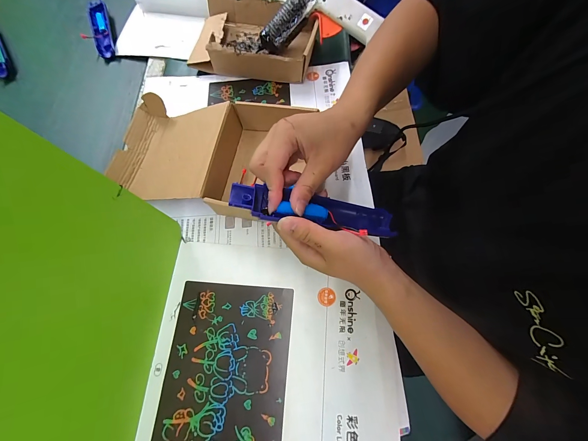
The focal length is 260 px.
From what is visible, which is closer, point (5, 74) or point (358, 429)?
point (358, 429)

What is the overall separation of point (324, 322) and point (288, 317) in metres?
0.046

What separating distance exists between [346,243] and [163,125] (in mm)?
384

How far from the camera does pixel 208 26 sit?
496 mm

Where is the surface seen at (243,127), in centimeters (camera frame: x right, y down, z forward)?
(-8.2, -15.2, 43.6)

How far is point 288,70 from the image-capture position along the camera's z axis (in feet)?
1.450

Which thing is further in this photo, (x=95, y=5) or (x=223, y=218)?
(x=95, y=5)

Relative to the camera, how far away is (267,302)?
0.340m

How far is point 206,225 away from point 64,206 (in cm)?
19.8

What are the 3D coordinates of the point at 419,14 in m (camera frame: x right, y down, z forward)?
(0.138, -0.226, 0.290)

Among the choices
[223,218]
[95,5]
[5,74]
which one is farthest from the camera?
[95,5]

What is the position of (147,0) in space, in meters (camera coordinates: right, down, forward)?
(-0.286, -0.429, 0.525)

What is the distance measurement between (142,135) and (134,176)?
0.073 meters

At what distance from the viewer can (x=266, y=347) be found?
32.0cm

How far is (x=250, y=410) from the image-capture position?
29.7cm

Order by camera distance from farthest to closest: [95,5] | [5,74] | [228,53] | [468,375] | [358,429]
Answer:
[95,5]
[5,74]
[228,53]
[358,429]
[468,375]

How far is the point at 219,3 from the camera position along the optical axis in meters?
0.492

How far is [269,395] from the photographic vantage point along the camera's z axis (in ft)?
0.991

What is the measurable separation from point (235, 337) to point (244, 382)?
0.167 ft

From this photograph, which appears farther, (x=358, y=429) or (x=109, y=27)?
(x=109, y=27)

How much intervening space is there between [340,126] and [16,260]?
1.406 ft

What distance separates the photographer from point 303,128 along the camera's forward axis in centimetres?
24.1

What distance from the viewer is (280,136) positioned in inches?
9.57
